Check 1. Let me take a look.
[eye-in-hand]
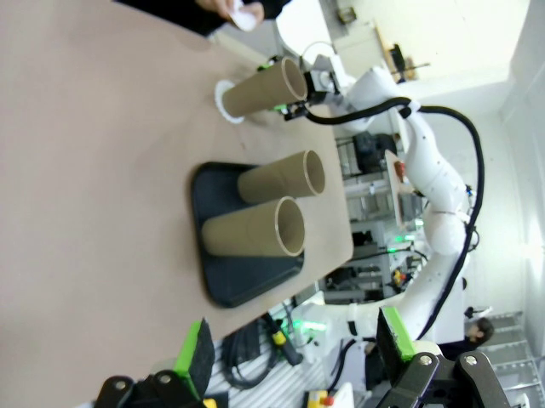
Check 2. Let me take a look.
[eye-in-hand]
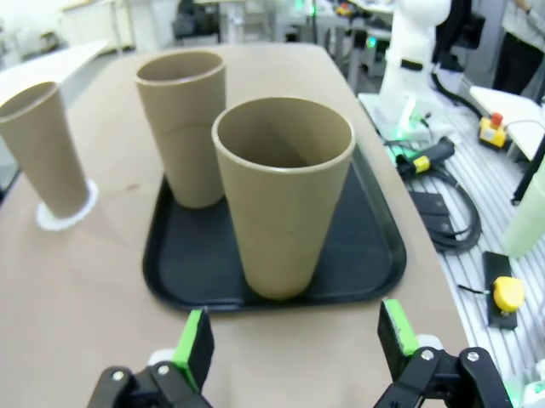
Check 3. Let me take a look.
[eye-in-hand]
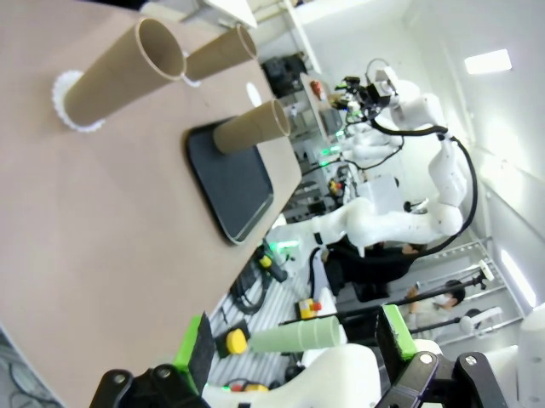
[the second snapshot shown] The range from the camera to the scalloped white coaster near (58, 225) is 324 millimeters.
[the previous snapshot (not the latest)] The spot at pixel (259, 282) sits 252 millimeters from the camera.
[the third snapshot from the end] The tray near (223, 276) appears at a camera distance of 535 millimeters.
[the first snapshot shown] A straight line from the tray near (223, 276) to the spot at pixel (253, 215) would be 156 millimeters long.
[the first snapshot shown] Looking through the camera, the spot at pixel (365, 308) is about 932 millimeters away.
